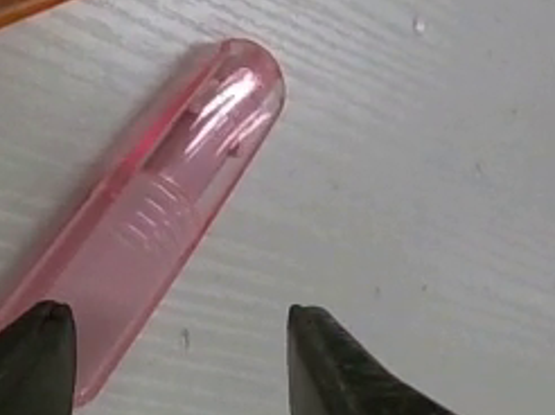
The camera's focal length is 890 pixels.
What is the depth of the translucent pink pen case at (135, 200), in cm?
18.9
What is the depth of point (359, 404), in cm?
9.7
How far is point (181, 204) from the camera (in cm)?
18.7
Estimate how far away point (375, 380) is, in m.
0.105
